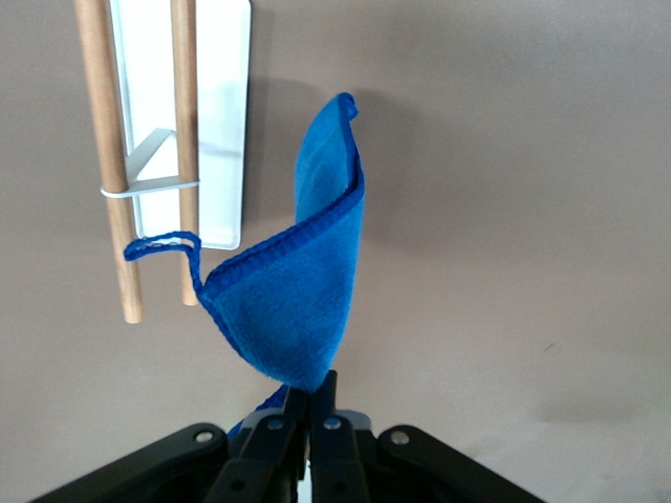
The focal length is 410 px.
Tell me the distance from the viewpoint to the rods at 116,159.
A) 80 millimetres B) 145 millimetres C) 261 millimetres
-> C
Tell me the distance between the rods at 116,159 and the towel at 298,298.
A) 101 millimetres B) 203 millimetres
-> B
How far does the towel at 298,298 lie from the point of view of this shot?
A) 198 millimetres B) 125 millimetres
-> B
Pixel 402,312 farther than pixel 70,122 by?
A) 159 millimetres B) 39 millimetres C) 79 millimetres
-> A
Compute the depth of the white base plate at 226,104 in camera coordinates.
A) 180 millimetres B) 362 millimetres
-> B
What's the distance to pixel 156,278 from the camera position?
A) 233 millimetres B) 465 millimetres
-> B
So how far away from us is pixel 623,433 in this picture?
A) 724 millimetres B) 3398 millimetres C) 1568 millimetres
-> A
